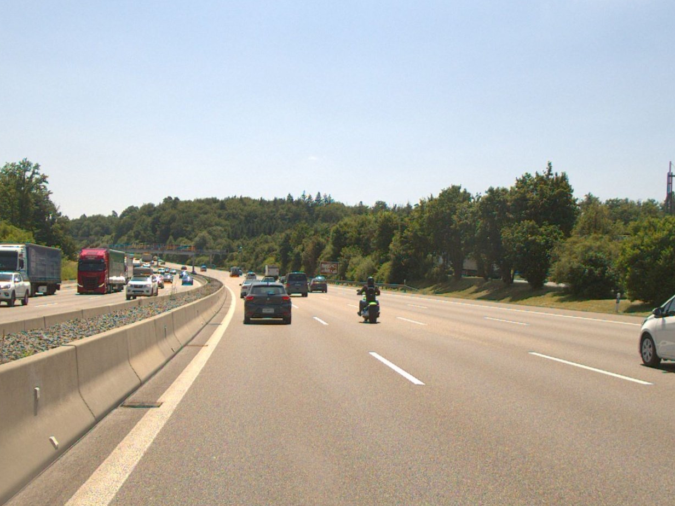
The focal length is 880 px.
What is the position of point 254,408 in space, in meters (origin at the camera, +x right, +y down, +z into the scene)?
(-1.02, 1.81, 10.72)

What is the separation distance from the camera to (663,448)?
8.29 metres

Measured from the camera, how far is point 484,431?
918 cm

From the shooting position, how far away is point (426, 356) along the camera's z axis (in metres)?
18.4

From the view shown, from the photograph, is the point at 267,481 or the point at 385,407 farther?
the point at 385,407

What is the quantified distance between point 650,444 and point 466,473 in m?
2.44

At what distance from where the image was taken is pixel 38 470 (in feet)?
22.0

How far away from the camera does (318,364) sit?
1660 centimetres

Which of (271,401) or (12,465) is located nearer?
(12,465)

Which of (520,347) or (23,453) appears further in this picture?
(520,347)

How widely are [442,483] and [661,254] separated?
50724 mm

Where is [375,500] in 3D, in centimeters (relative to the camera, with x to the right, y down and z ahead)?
(27, 169, 629)

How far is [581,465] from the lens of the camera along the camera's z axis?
7650 millimetres

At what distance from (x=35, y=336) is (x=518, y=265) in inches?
2620

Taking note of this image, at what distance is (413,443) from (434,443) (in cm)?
21

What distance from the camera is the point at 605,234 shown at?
6716 cm

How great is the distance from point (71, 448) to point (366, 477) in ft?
9.10

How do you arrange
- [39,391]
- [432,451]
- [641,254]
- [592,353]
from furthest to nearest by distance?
1. [641,254]
2. [592,353]
3. [432,451]
4. [39,391]

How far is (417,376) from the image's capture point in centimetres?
1456

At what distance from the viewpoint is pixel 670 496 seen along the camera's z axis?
648 cm

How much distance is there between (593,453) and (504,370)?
751cm

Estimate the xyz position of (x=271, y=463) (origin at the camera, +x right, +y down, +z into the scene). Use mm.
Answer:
(-568, 1715, 7500)

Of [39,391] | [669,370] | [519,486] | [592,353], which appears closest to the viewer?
[519,486]
